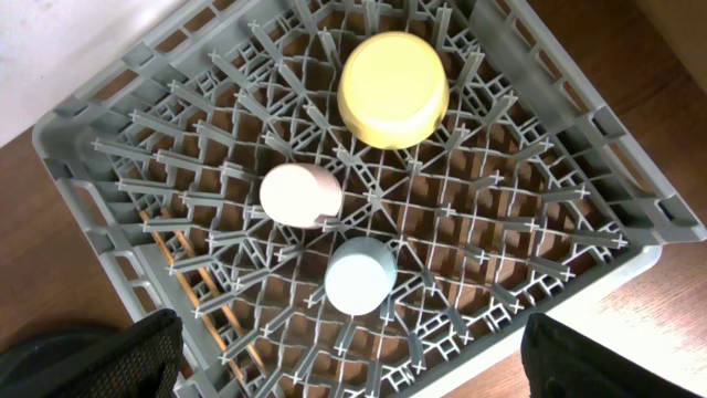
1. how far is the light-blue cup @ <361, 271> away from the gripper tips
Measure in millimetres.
235 millimetres
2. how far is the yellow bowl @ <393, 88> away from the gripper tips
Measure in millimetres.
290 millimetres
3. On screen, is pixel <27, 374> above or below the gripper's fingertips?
below
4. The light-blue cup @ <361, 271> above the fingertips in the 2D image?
yes
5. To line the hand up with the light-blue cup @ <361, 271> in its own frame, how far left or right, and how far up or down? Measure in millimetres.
9 millimetres to the right, 126 millimetres down
